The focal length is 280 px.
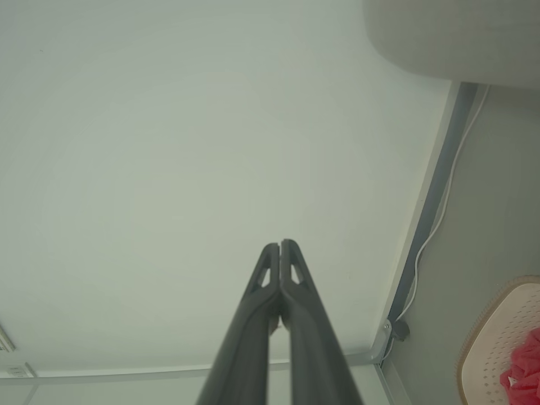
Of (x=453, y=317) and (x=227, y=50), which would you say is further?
(x=453, y=317)

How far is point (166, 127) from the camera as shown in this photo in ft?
2.024

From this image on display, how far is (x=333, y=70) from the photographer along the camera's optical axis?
1.959 ft

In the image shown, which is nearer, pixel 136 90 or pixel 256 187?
pixel 136 90

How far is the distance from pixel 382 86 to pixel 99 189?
688 mm

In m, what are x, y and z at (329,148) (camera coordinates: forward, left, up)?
(0.668, -0.141, 0.129)

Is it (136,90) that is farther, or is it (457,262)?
(457,262)

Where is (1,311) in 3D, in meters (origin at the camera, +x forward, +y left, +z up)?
(0.801, 0.810, -0.329)

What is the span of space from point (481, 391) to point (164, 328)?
2.769 ft

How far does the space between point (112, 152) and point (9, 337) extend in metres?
0.763

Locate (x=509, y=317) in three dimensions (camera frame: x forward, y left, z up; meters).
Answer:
(0.400, -0.374, -0.179)

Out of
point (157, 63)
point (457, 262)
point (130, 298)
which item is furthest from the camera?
point (130, 298)

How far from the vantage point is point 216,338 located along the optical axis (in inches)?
36.15

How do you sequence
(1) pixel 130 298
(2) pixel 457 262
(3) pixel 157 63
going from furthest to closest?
(1) pixel 130 298, (2) pixel 457 262, (3) pixel 157 63

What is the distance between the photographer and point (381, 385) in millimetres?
904

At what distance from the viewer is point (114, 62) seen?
1.821 ft

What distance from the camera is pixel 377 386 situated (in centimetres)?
90.5

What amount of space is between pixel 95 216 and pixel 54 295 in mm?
320

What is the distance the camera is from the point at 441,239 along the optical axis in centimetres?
73.8

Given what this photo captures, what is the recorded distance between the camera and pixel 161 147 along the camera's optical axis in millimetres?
633

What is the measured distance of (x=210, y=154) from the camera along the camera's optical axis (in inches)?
25.57

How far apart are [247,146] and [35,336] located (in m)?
0.920

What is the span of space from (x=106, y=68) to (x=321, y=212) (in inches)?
22.36
